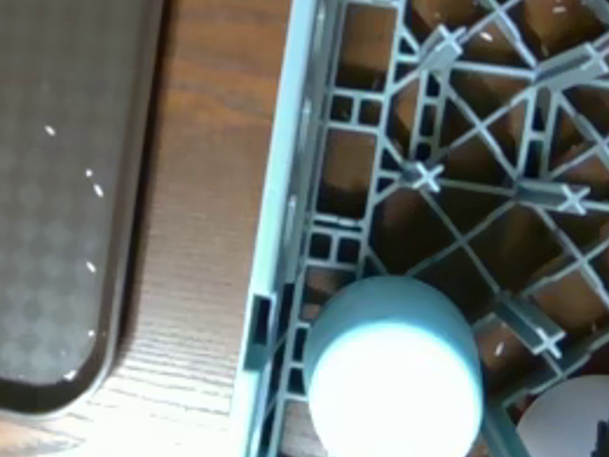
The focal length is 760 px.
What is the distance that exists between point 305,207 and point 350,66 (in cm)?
7.7

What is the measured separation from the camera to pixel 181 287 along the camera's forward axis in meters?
0.395

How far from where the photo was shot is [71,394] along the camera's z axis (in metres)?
0.400

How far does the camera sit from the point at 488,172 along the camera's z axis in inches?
14.51

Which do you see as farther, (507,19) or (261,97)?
(261,97)

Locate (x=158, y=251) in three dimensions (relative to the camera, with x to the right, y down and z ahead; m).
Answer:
(-0.077, 0.012, 0.395)

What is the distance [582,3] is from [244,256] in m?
0.200

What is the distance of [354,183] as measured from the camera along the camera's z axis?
0.379 metres

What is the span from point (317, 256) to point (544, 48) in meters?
0.144

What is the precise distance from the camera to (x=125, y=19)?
0.382 metres

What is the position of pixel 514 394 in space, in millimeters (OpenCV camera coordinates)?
(97, 77, 374)

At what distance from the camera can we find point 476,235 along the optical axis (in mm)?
373

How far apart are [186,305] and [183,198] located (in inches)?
2.22

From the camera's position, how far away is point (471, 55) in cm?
36.4

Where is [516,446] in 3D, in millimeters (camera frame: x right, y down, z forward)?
(84, 87, 322)

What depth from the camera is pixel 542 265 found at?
37.5 cm

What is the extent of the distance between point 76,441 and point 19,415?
33 millimetres

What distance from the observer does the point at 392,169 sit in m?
0.371

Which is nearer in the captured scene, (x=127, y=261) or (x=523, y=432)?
(x=523, y=432)

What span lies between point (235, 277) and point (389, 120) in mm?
111

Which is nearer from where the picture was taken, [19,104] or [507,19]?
[507,19]
